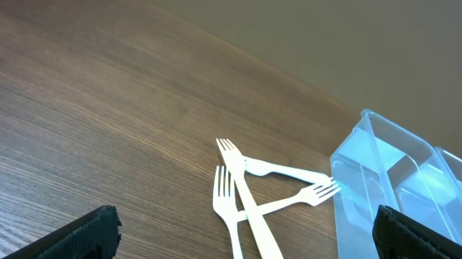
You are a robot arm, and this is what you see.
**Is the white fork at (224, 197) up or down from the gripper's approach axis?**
down

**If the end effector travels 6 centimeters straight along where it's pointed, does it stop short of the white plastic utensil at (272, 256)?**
yep

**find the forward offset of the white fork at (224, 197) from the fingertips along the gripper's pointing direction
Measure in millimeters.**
155

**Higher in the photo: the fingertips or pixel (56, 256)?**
the fingertips

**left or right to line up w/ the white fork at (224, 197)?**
left

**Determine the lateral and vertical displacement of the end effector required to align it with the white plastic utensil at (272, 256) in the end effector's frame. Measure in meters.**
right 0.024, down 0.155

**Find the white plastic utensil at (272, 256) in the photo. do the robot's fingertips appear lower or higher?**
higher

